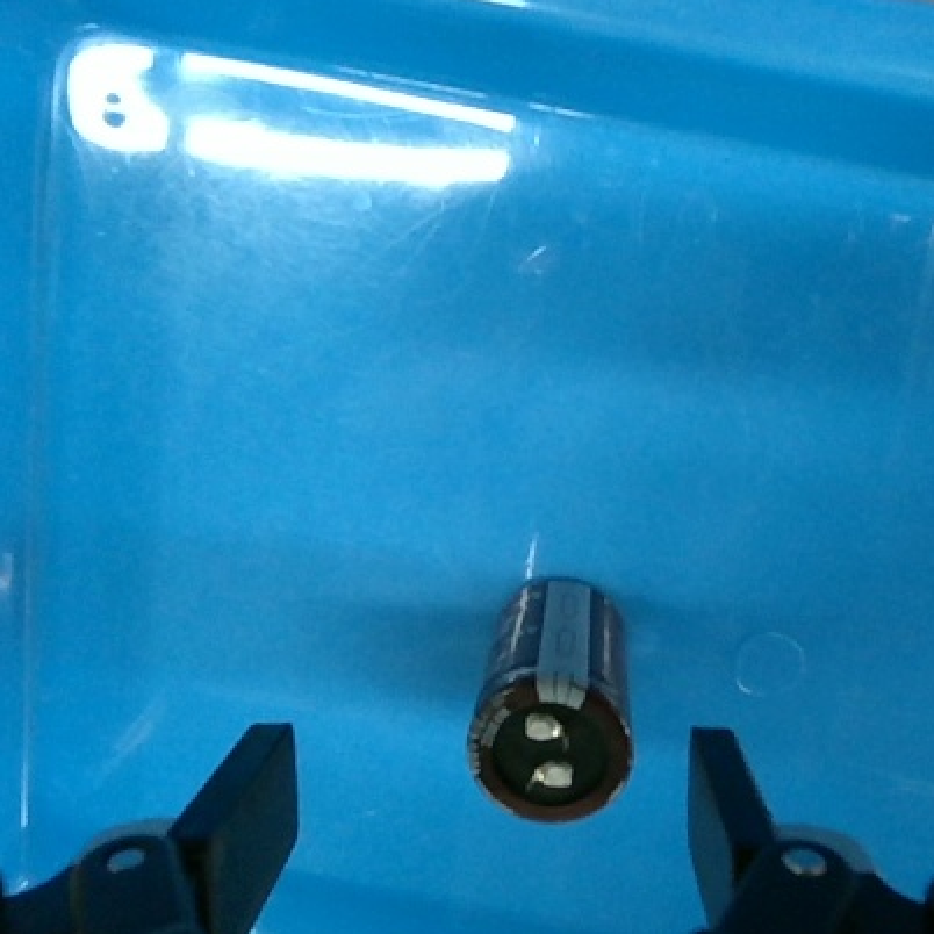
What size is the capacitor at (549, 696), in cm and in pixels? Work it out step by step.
Real size ≈ 5.1 cm
Opposite edges: (549, 579), (549, 821)
Size in pixels = 821 − 579 = 242 px
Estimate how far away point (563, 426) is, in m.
0.195
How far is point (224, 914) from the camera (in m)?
0.122
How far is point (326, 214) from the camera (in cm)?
18.6
